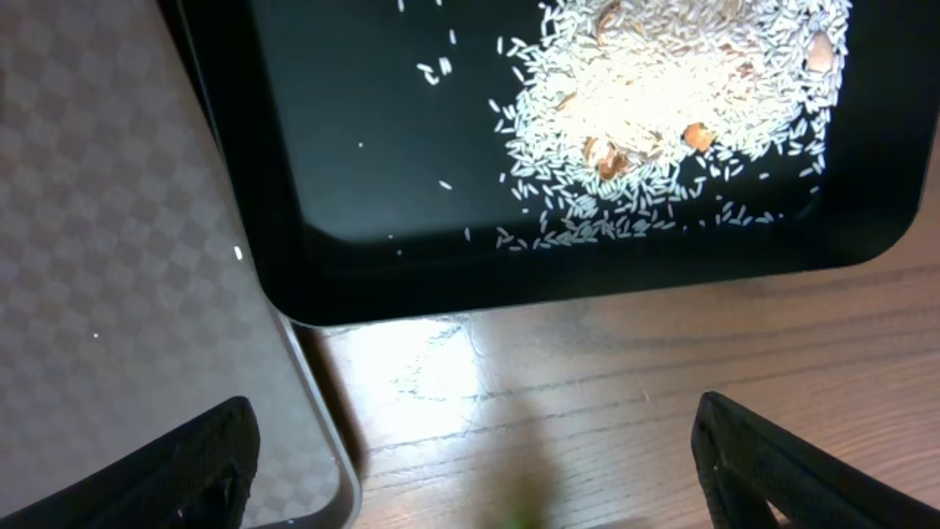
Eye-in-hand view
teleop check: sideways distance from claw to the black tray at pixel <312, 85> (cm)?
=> left by 6.8
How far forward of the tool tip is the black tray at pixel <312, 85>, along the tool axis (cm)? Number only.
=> 14.8
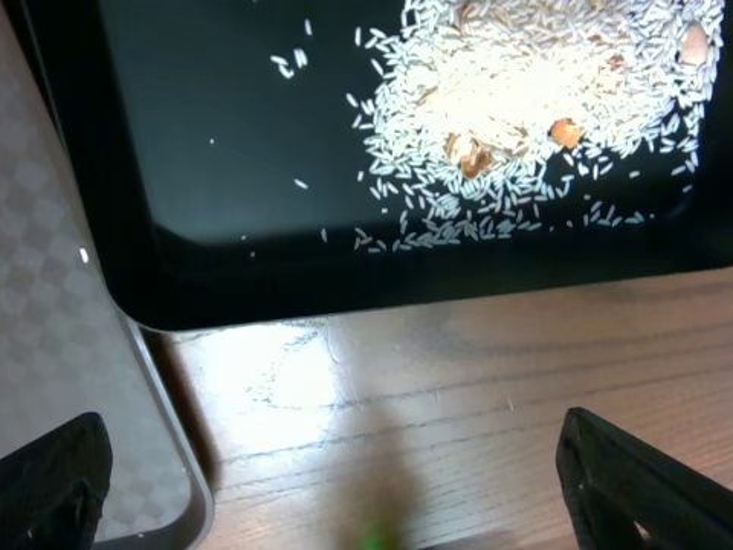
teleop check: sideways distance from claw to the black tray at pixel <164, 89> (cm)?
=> left by 6.8
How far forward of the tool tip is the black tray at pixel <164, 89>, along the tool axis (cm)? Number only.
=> 14.7
